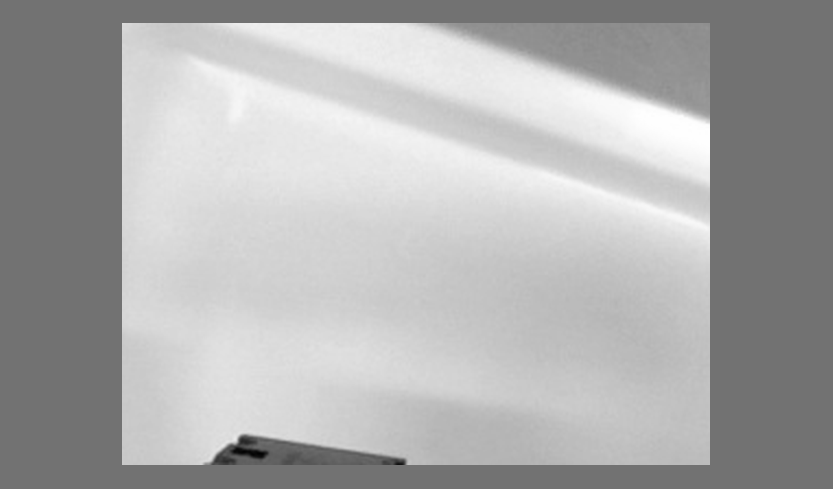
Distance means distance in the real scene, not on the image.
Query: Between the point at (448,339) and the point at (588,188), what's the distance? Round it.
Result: That's roughly 6 cm.
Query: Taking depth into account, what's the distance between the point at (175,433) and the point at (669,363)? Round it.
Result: They're about 15 cm apart.
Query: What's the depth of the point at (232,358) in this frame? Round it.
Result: Estimated at 24 cm.
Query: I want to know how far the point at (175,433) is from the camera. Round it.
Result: Close to 24 cm.
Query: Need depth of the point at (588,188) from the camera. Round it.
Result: The camera is 24 cm from the point at (588,188).
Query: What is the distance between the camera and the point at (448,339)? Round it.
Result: It's about 25 cm away.
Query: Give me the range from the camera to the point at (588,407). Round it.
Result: 26 cm or so.
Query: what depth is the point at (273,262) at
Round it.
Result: About 23 cm from the camera.
